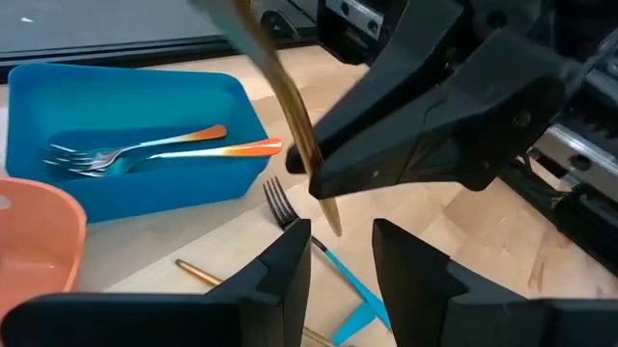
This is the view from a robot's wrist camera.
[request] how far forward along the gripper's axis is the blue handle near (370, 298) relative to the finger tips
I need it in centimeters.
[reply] 14.9 cm.
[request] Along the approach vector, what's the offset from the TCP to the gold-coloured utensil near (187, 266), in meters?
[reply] 0.119 m.
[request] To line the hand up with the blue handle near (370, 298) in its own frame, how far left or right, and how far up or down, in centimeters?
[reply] 4.6 cm to the right, 16.0 cm down.
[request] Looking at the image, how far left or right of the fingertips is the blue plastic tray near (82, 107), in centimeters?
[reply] 22.5 cm to the left.
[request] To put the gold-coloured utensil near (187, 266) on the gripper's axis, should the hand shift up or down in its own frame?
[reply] Down.
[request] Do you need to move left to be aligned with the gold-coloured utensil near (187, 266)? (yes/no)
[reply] Yes.
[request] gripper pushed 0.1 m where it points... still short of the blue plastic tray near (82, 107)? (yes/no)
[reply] Yes.
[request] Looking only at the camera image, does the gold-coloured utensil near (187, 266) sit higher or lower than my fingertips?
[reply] Lower.
